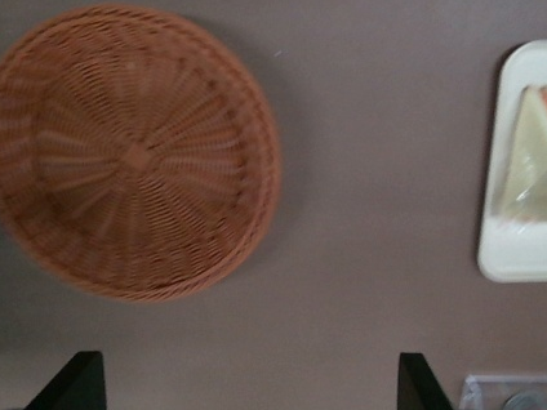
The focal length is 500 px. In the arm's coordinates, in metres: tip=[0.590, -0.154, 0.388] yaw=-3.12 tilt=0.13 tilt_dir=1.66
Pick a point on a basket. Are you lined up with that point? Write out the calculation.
Basket: at (129, 155)
Spot straight below the gripper: (274, 155)
Gap right in the picture ≈ -0.152 m
Gap up in the picture ≈ -0.008 m
Picture right, in the arm's axes = (cos(yaw), sin(yaw)) = (cos(-3.12), sin(-3.12)) = (-1.000, -0.022)
Picture up, in the arm's axes = (-sin(yaw), cos(yaw)) = (0.022, -1.000)
Move = gap right × picture right + gap up × picture up = -0.152 × (-1.000, -0.022) + (-0.008) × (0.022, -1.000) = (0.152, 0.011) m
Goal = tip + move = (0.590, -0.154) + (0.152, 0.011) = (0.742, -0.143) m
Length of the move = √(0.152² + 0.011²) = 0.152 m
Lined up (within 0.02 m)? 0.152 ≥ 0.02, so no
